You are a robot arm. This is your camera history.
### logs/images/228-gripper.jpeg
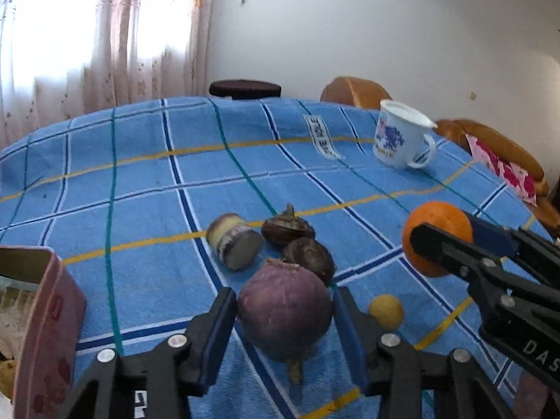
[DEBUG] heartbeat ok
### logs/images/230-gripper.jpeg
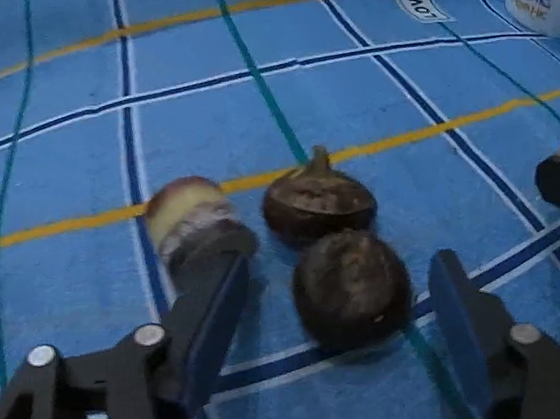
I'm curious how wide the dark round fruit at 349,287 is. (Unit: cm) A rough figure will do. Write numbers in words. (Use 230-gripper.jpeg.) Four centimetres.
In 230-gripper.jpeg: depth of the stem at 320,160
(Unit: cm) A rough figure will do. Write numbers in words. Fifteen centimetres.
